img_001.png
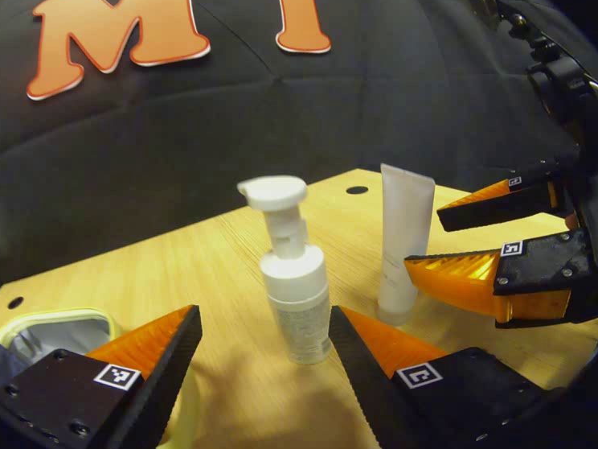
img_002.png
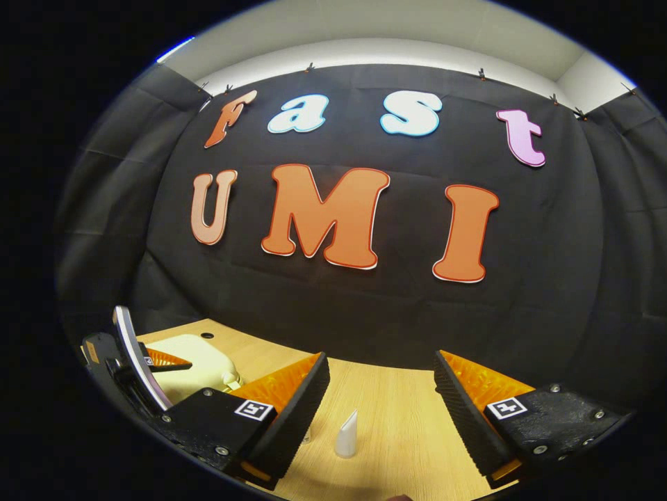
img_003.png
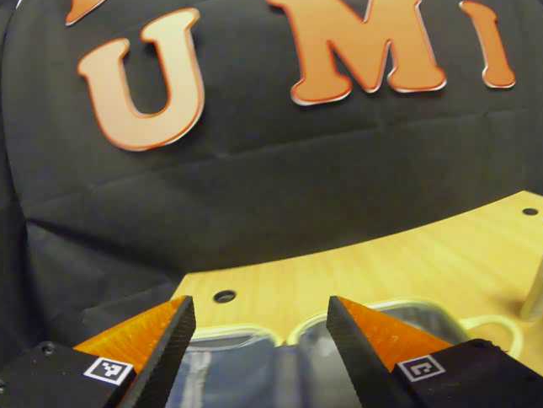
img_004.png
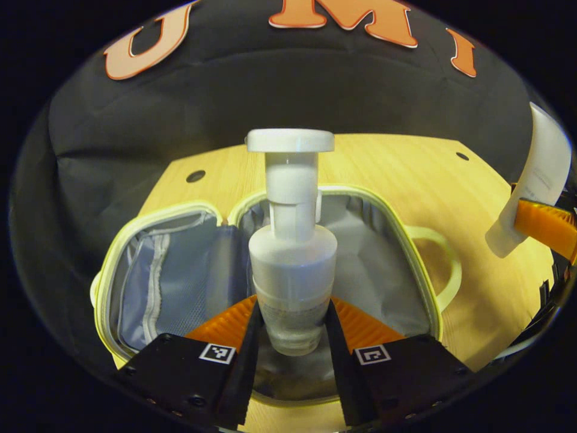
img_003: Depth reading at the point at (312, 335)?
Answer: 362 mm
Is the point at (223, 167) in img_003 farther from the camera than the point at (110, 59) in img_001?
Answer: yep
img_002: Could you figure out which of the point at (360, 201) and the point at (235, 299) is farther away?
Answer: the point at (235, 299)
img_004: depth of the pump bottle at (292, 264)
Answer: 85 mm
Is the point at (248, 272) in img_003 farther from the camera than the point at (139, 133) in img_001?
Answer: yep
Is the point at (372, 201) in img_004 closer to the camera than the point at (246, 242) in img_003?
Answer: yep
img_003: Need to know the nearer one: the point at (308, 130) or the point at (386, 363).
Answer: the point at (386, 363)
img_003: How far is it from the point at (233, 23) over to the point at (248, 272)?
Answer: 692 mm
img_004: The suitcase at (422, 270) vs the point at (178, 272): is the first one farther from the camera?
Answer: nope
